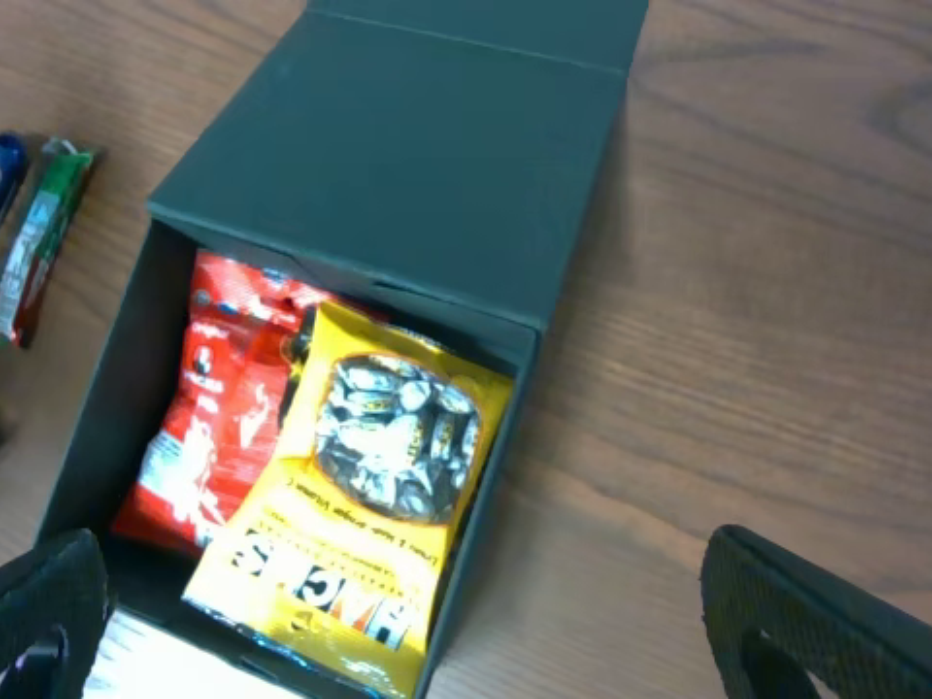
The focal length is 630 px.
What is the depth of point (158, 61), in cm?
41.0
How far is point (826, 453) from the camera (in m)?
0.311
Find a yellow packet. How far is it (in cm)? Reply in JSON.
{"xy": [319, 565], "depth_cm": 28.8}
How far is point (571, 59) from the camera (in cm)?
36.0
